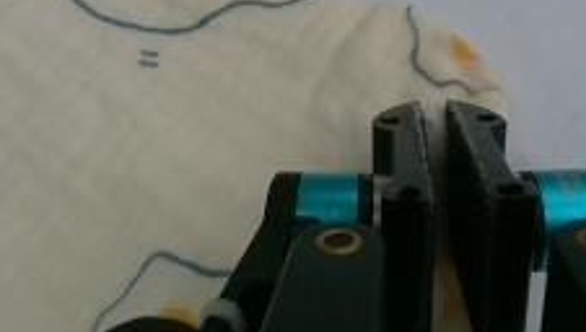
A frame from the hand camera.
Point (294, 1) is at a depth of 11.7 centimetres.
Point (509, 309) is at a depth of 7.5 centimetres.
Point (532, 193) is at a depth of 7.0 centimetres.
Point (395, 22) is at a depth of 10.9 centimetres.
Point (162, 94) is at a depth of 11.5 centimetres.
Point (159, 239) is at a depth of 11.6 centimetres.
